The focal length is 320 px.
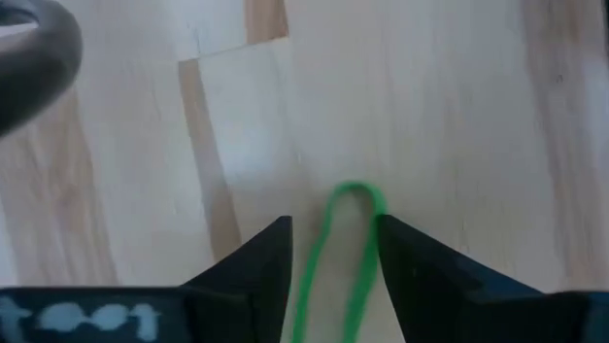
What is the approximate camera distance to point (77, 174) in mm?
122

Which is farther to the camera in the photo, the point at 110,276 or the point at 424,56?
the point at 110,276

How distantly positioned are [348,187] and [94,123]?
0.10 meters

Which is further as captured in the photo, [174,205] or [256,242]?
[174,205]

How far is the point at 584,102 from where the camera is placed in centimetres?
9.2

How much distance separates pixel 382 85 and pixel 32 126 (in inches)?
5.28

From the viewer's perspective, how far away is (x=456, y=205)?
10.1 cm

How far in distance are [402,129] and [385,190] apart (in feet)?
0.07

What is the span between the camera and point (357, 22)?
101mm

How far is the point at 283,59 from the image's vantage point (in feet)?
0.35

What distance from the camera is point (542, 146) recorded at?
3.74 inches

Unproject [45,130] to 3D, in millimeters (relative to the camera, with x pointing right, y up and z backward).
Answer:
(-101, 16, -123)

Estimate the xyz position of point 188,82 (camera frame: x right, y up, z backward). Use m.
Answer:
(-0.041, 0.032, -0.112)

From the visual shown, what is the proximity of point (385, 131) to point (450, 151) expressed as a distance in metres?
0.02

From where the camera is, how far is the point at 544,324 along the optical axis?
0.135ft

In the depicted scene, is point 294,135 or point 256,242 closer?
point 256,242

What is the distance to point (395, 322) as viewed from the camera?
107mm
